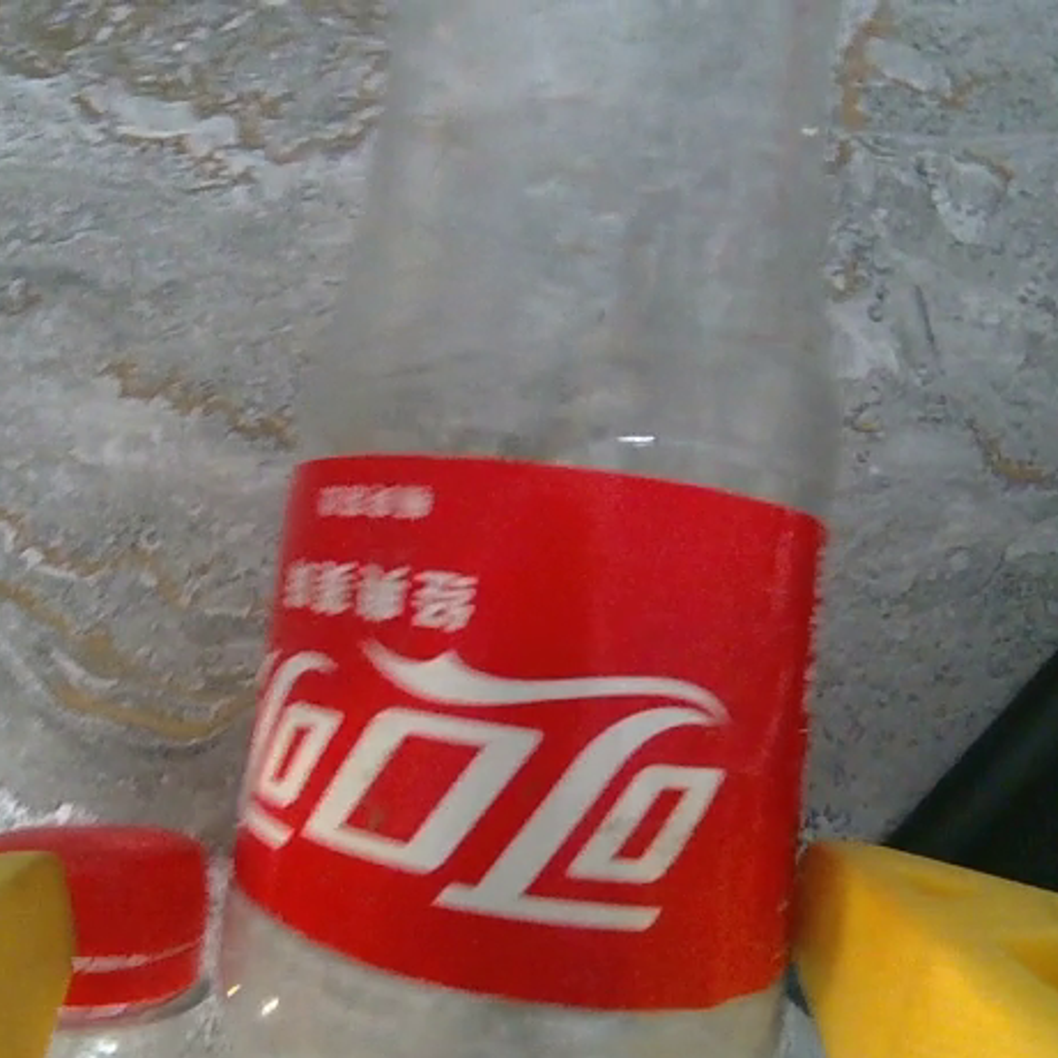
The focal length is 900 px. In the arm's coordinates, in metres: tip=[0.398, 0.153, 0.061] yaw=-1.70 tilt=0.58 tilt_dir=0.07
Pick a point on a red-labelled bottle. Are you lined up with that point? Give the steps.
Red-labelled bottle: at (537, 691)
Where the gripper would land: (434, 893)
Error right in the image ≈ 0.011 m
Error up in the image ≈ 0.021 m
Image right, in the arm's axes = (cos(yaw), sin(yaw)) = (cos(-1.70), sin(-1.70)) = (-0.129, -0.992)
Image up, in the arm's axes = (-sin(yaw), cos(yaw)) = (0.992, -0.129)
Move = error right * image right + error up * image up = 0.011 * (-0.129, -0.992) + 0.021 * (0.992, -0.129) = (0.019, -0.014) m
Target = tip + move = (0.398, 0.153) + (0.019, -0.014) = (0.417, 0.139) m
Length of the move = sqrt(0.019^2 + (-0.014)^2) = 0.024 m
Lined up (within 0.02 m)? 0.024 >= 0.02, so no
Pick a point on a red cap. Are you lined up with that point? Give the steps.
Red cap: at (111, 909)
Where the gripper would land: (434, 893)
Error right in the image ≈ -0.041 m
Error up in the image ≈ -0.005 m
Image right, in the arm's axes = (cos(yaw), sin(yaw)) = (cos(-1.70), sin(-1.70)) = (-0.129, -0.992)
Image up, in the arm's axes = (-sin(yaw), cos(yaw)) = (0.992, -0.129)
Move = error right * image right + error up * image up = -0.041 * (-0.129, -0.992) + (-0.005) * (0.992, -0.129) = (0.000, 0.041) m
Target = tip + move = (0.398, 0.153) + (0.000, 0.041) = (0.398, 0.194) m
Length of the move = sqrt(0.000^2 + 0.041^2) = 0.041 m
Lined up (within 0.02 m)? 0.041 >= 0.02, so no
